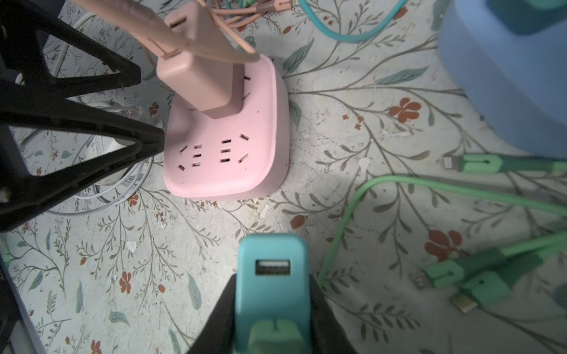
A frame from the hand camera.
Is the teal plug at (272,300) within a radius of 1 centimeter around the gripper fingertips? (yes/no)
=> No.
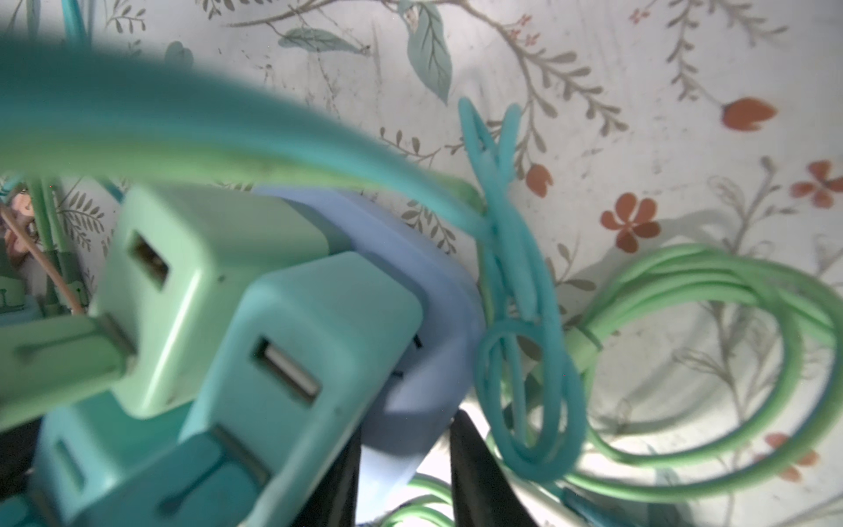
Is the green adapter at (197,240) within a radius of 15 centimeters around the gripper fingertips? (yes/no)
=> Yes.
